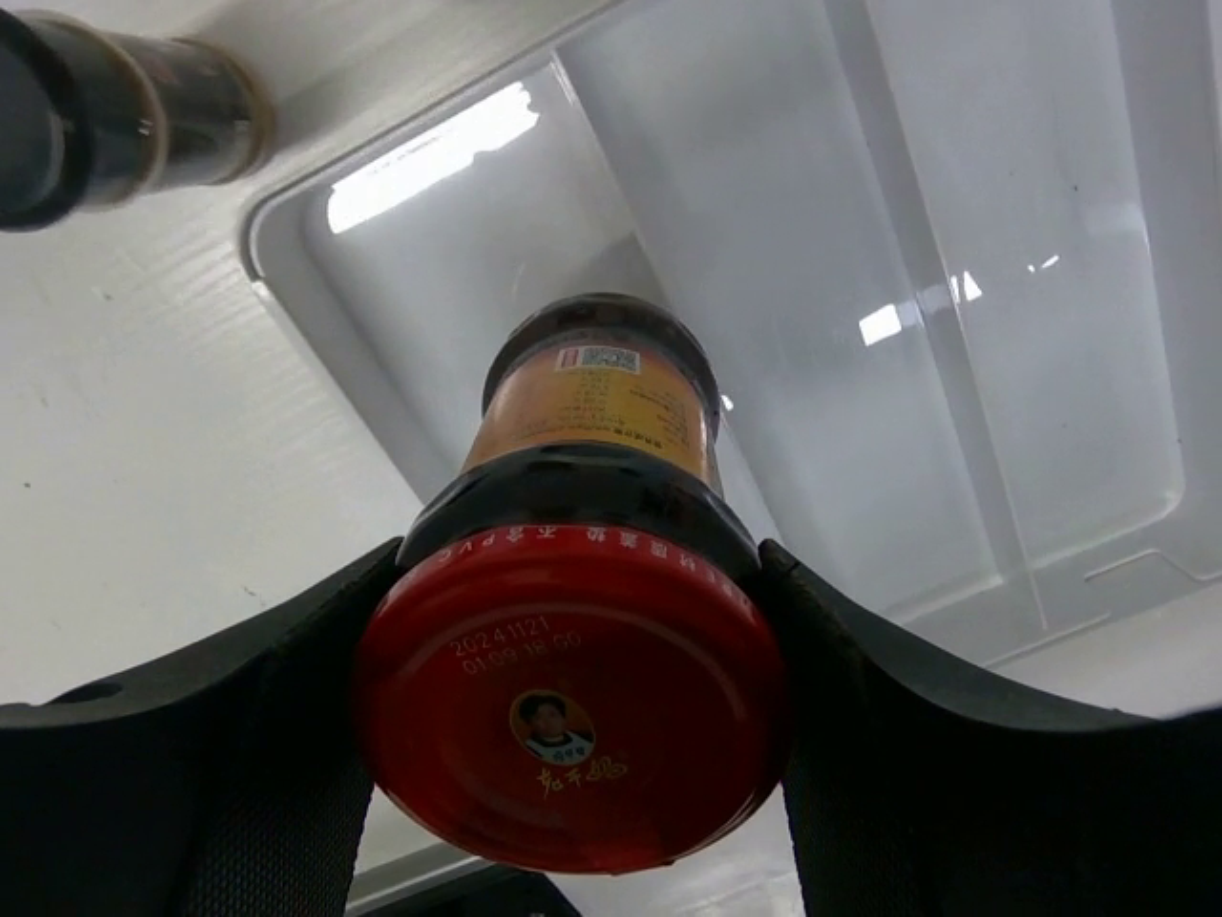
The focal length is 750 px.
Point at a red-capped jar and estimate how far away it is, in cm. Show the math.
Position in the image: (569, 677)
Opposite edges: (363, 640), (754, 549)
Size in the image = √((754 − 363)² + (640 − 549)²) = 401 px
True size ≈ 5.9 cm
Distance = focal length × true size ÷ size in the image = 750 × 5.9 ÷ 401 = 11.0 cm
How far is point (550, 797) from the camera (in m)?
0.112
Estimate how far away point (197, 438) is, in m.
0.278
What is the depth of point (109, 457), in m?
0.279
